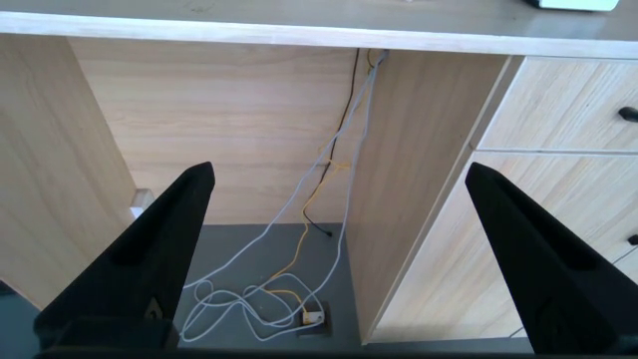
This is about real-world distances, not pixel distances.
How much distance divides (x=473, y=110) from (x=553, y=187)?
17.9 centimetres

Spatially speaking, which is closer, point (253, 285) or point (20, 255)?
point (20, 255)

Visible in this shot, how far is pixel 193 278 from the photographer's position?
1.177 meters

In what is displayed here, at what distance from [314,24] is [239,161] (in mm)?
827

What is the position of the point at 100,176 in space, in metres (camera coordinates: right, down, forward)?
(-0.604, -0.033, 0.924)

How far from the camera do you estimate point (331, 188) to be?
1191mm

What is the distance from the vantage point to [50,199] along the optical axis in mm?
740

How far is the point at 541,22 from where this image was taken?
359mm

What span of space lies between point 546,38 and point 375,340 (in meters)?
0.843

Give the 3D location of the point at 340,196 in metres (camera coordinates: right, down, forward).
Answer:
(0.074, 0.033, 1.221)

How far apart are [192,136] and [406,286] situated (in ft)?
2.404

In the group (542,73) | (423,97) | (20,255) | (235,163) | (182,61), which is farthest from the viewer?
(235,163)

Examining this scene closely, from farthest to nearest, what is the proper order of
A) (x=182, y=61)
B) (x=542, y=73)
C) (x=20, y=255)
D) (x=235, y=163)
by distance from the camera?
(x=235, y=163), (x=182, y=61), (x=20, y=255), (x=542, y=73)

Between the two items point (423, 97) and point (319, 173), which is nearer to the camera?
point (423, 97)

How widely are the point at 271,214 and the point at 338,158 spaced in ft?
1.247

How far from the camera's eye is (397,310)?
806 mm

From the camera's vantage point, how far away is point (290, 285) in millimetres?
1169

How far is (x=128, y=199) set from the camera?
107.4 cm

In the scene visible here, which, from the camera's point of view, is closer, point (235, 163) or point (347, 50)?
point (347, 50)

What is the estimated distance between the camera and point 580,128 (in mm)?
409

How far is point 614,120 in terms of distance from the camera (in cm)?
40.4

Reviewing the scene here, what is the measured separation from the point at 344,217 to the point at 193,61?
74.7cm

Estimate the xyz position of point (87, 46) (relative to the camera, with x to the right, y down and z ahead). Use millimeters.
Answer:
(-558, -341, 806)
